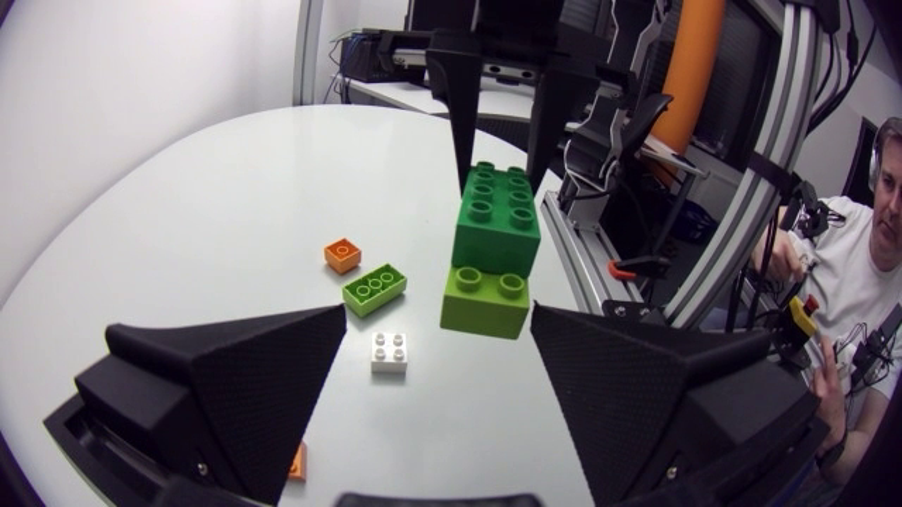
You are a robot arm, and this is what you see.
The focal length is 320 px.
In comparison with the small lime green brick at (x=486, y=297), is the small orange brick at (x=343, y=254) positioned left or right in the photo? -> left
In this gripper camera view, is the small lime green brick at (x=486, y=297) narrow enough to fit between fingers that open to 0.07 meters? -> yes
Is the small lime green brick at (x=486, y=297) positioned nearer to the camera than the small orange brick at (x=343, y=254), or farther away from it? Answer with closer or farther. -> closer
